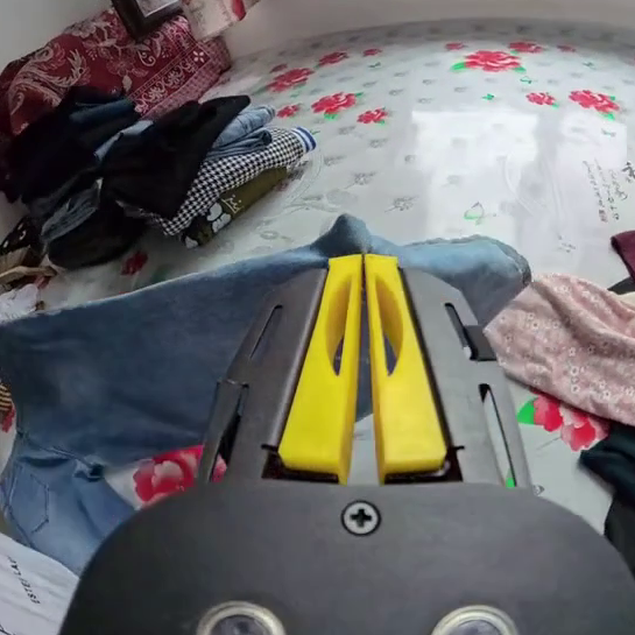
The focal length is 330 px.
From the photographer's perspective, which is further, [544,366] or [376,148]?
[376,148]

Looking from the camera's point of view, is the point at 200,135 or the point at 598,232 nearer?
the point at 598,232

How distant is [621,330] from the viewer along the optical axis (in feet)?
0.90

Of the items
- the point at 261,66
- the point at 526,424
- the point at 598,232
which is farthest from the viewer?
the point at 261,66

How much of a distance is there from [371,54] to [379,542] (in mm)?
1233

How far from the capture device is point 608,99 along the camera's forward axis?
0.47m

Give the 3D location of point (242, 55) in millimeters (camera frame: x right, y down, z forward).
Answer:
(-381, -1188, 1188)

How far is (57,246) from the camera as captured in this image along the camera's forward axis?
704 mm

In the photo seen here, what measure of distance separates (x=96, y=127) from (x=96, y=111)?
3.8 cm

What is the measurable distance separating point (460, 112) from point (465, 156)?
17.1cm

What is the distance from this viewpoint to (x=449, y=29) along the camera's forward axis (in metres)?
0.81

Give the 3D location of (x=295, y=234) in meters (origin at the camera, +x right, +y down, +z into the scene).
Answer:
(-0.039, -0.140, 0.548)

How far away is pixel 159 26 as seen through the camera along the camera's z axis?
926mm

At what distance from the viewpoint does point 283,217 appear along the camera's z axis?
1.903 ft

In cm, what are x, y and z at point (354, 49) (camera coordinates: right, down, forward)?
(11.6, -95.3, 91.6)

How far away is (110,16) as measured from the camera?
756mm

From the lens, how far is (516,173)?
45.9 centimetres

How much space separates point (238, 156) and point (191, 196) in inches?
4.29

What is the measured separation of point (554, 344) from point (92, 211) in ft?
2.99

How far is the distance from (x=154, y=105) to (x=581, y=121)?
1413 millimetres

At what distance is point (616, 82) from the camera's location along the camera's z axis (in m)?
0.48

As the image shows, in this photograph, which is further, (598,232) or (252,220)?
(252,220)

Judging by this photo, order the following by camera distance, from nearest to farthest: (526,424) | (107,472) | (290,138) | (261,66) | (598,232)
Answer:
(526,424) < (598,232) < (107,472) < (290,138) < (261,66)
